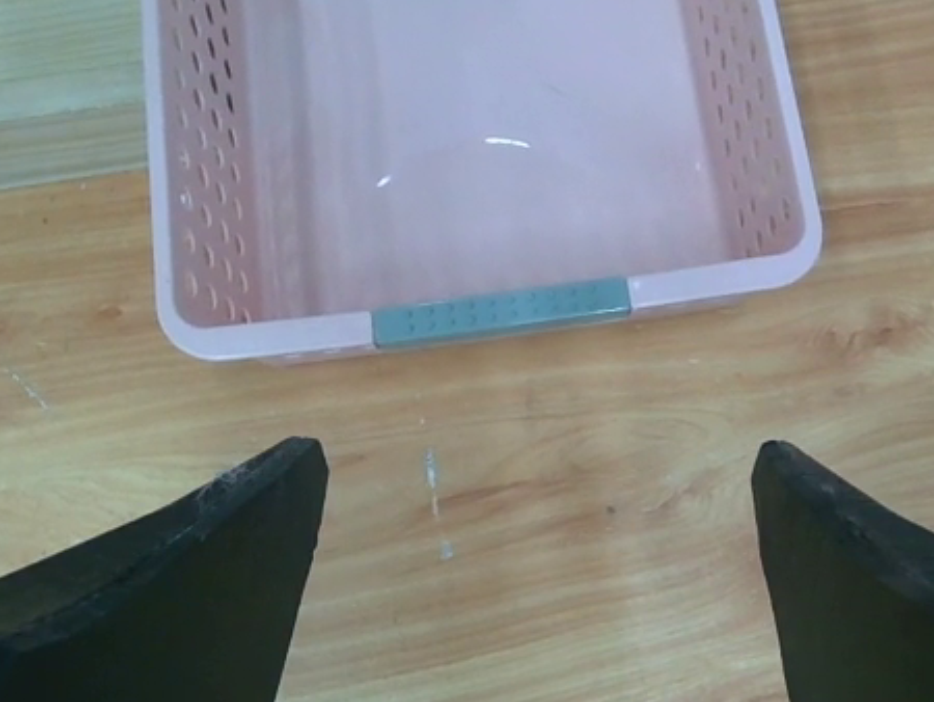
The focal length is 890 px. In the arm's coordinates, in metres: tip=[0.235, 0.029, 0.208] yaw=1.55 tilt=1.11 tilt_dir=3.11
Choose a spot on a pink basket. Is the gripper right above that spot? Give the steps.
Pink basket: at (474, 123)
Going straight down, the gripper lands at: (545, 522)
Error right in the image ≈ -0.032 m
Error up in the image ≈ 0.164 m
Image right, in the arm's axes = (cos(yaw), sin(yaw)) = (cos(1.55), sin(1.55)) = (0.021, 1.000)
Image up, in the arm's axes = (-sin(yaw), cos(yaw)) = (-1.000, 0.021)
Move = error right × image right + error up × image up = -0.032 × (0.021, 1.000) + 0.164 × (-1.000, 0.021) = (-0.165, -0.029) m
Goal = tip + move = (0.235, 0.029) + (-0.165, -0.029) = (0.070, 0.000) m
Distance to move = √((-0.165)² + (-0.029)²) = 0.168 m
Lined up (within 0.02 m)? 0.168 ≥ 0.02, so no
